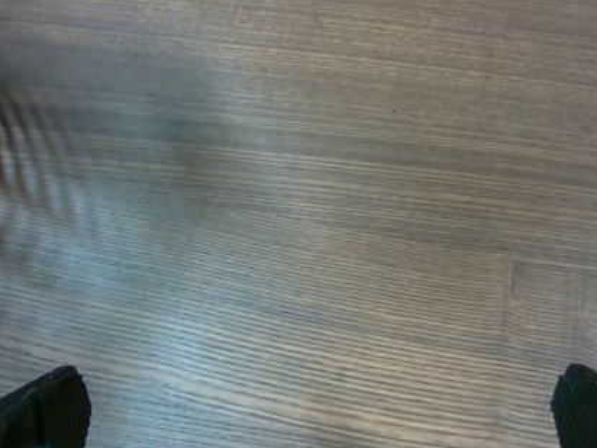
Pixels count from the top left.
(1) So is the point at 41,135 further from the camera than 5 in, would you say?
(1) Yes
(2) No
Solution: (1) Yes
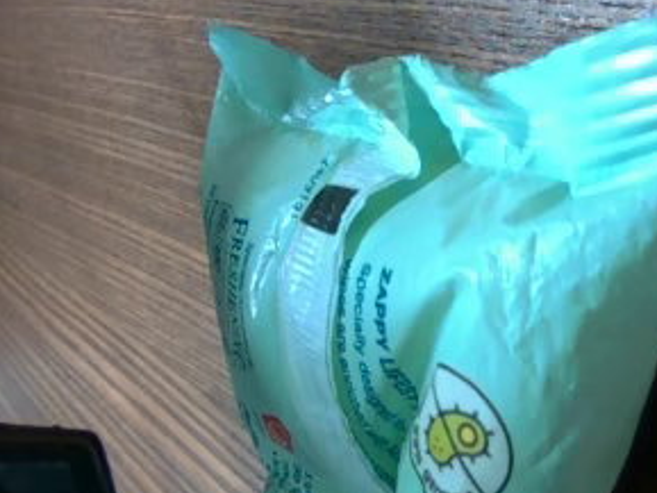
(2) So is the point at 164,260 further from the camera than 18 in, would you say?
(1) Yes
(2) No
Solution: (2) No
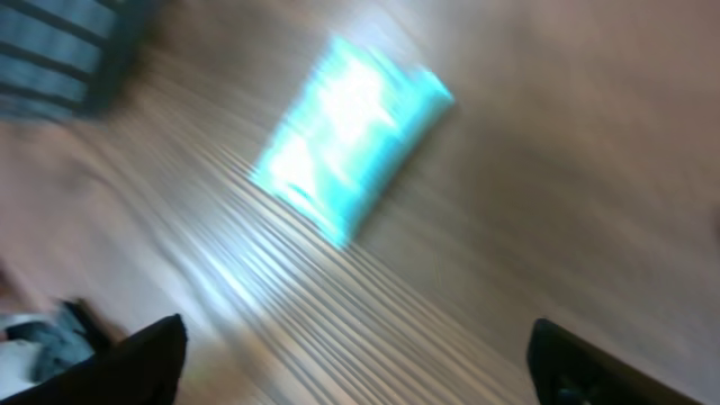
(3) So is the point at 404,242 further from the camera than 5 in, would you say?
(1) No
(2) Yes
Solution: (2) Yes
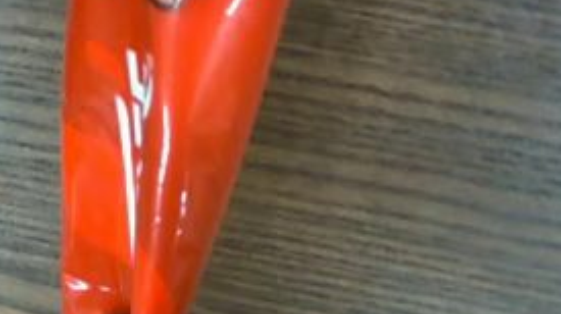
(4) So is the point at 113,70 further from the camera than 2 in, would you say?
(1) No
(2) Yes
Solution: (2) Yes
